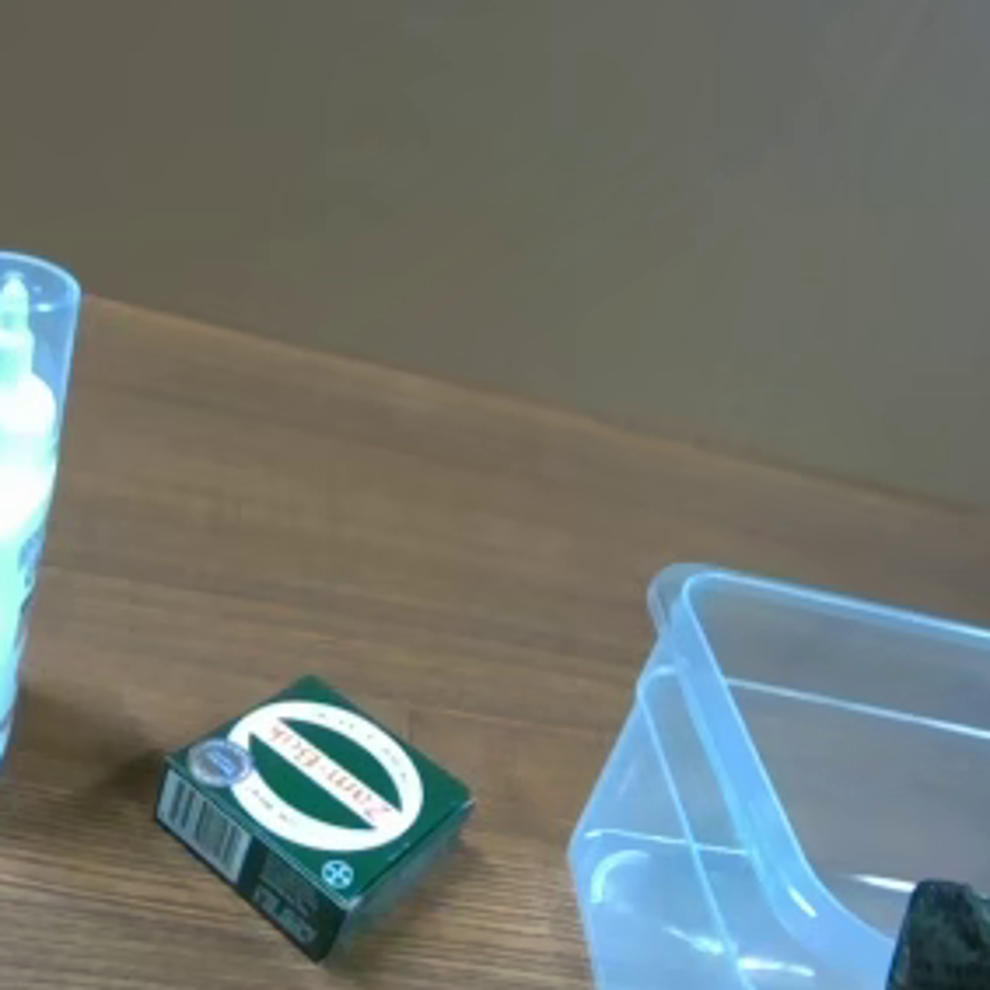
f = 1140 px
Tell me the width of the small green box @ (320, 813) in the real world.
6.6 cm

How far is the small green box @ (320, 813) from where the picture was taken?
29.8 cm

